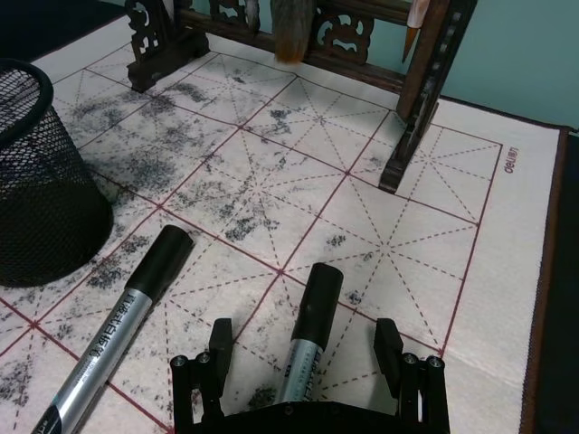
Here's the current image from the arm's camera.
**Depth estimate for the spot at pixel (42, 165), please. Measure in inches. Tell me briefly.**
Approximately 6.8 in.

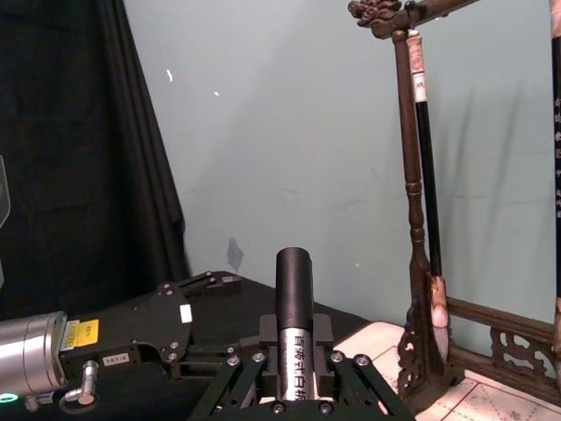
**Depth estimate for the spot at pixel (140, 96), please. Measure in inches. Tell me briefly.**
Approximately 33.9 in.

